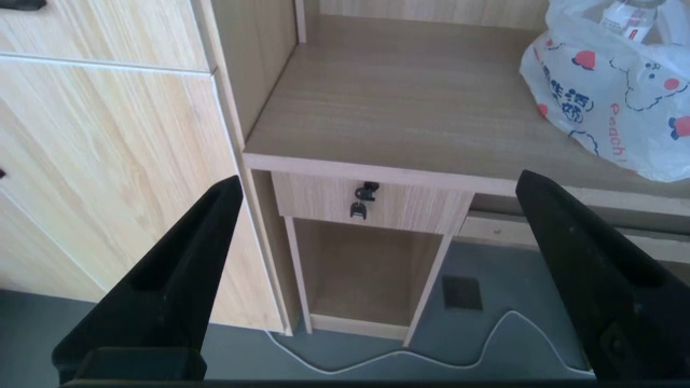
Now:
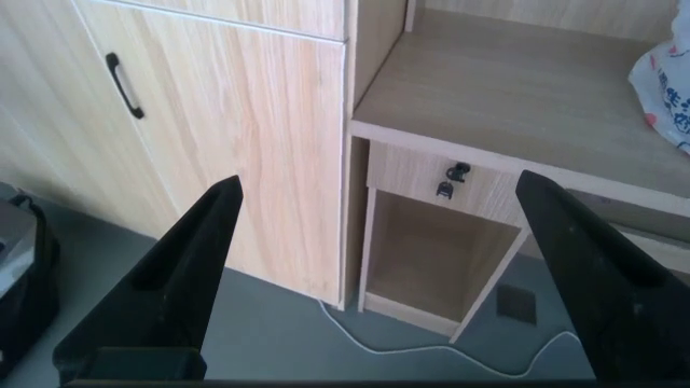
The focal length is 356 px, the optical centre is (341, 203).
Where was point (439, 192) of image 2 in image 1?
[352, 213]
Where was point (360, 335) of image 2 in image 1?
[313, 358]
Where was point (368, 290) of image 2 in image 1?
[312, 312]
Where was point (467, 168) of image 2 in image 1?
[375, 186]
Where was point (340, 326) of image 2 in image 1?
[291, 352]
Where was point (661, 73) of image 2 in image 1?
[544, 66]
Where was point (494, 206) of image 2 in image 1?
[411, 217]
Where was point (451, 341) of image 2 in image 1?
[404, 344]
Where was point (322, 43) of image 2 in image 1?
[188, 76]
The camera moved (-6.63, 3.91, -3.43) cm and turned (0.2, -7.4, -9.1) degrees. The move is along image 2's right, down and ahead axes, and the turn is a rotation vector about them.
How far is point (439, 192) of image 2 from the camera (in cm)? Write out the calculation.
Match in image 1: (352, 213)
Lens distortion: small
Corrected for the turn = (352, 213) rotated by (-0.2, 7.4, 9.1) degrees = (396, 220)
Disparity in x = 396 − 439 = -43 px
Pixels from centre = 396 − 341 = 55 px
Depth = (focal length × move right − pixels from centre × move ahead) / disparity = (356 × (-6.63) − 55 × (-3.43)) / (-43) = (-2360.28 − (-188.65)) / (-43) = -2171.63 / (-43) = 50.5 cm
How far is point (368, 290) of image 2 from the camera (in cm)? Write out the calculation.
Match in image 1: (312, 312)
Lens distortion: small
Corrected for the turn = (312, 312) rotated by (-0.2, 7.4, 9.1) degrees = (341, 310)
Disparity in x = 341 − 368 = -27 px
Pixels from centre = 341 − 341 = 0 px
Depth = (focal length × move right − pixels from centre × move ahead) / disparity = (356 × (-6.63) − 0 × (-3.43)) / (-27) = (-2360.28 − 0) / (-27) = -2360.28 / (-27) = 87.4 cm
